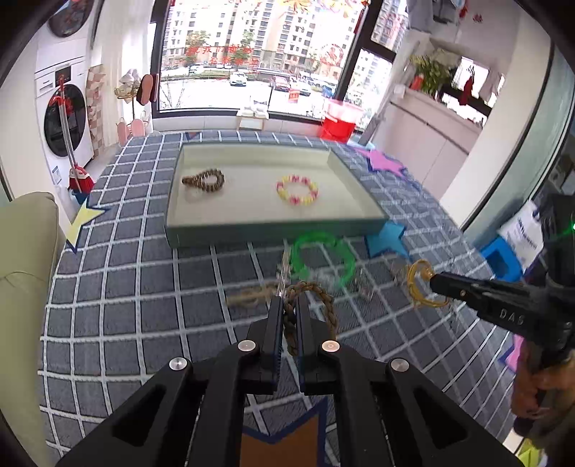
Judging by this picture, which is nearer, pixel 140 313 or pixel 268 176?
pixel 140 313

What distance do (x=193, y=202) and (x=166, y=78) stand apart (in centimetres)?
198.8

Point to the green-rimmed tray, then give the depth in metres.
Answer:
[272,230], 0.245 metres

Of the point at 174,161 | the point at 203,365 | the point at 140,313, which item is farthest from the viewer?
the point at 174,161

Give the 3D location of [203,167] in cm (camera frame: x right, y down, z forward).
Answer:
(-14.3, -12.9, 33.2)

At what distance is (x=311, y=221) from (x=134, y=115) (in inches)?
75.12

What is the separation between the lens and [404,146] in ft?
5.573

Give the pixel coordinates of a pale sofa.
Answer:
(21, 287)

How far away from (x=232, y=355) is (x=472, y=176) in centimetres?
160.5

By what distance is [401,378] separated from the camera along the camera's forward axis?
0.058 m

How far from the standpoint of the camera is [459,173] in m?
1.124

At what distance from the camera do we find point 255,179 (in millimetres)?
337

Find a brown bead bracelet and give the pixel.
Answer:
[202, 180]

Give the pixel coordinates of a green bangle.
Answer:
(321, 259)

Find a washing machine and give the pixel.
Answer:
(54, 129)

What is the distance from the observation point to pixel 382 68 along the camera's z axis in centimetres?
158.4

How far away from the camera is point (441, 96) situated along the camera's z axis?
63.03 inches

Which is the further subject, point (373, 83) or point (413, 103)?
point (373, 83)

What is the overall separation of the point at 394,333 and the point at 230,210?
24.9 centimetres

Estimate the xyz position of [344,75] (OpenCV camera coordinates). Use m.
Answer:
(0.526, -1.643, 1.622)

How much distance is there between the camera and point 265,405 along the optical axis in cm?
14.4

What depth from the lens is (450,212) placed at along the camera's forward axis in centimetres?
124.0

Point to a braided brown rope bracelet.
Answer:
[323, 298]
